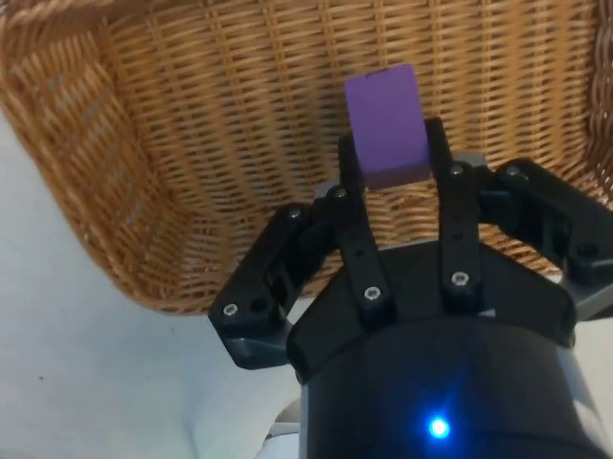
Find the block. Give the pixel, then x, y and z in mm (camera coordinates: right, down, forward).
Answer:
[385,125], at (27, -40, 206)

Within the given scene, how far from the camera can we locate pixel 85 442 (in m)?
0.534

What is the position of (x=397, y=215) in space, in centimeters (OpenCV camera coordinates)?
(5.2, -1.4, 33.9)

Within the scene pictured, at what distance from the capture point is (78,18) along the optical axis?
0.256 m

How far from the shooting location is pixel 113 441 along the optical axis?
53.2cm

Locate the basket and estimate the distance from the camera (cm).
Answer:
(192, 135), 31.9 cm

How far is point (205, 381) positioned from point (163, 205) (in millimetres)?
188

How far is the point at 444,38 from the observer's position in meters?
0.286

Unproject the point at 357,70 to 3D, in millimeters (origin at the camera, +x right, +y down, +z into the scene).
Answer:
(25, -86, 295)

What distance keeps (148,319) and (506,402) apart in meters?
0.364

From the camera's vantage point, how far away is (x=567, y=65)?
0.959 feet

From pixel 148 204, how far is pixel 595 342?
1.075 feet

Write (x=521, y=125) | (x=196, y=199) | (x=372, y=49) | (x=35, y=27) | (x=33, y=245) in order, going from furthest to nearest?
(x=33, y=245)
(x=196, y=199)
(x=521, y=125)
(x=372, y=49)
(x=35, y=27)

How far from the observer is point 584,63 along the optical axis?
0.292 meters

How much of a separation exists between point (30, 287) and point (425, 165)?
32.3cm

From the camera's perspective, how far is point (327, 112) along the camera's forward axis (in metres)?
0.310

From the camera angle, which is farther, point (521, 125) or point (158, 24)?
point (521, 125)

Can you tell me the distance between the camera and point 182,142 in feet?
1.055

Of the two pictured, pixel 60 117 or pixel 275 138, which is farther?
pixel 275 138
